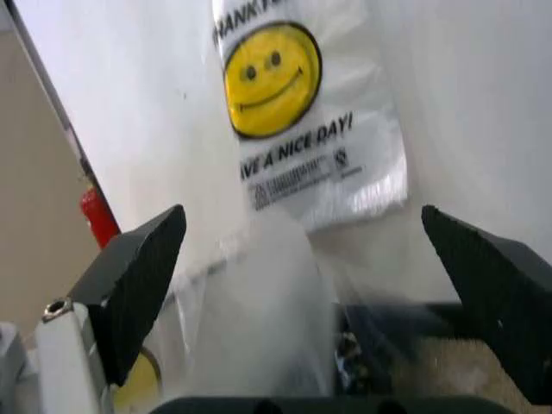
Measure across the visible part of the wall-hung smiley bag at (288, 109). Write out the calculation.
Physical size ≈ 22.5 cm
Edge pixels: (231, 121), (388, 89)
Size in pixels = sqrt((388 - 231)^2 + (121 - 89)^2) = 160 px
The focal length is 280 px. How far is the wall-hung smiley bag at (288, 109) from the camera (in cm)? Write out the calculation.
Distance from the camera = focal length * physical size / size in pixels = 280 * 22.5 / 160 = 39.4 cm
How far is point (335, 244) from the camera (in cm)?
49.8
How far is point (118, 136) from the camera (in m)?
0.767
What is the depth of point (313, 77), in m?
0.390
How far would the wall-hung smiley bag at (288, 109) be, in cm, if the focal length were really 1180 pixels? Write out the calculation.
Distance from the camera = focal length * physical size / size in pixels = 1180 * 22.5 / 160 = 165.9 cm
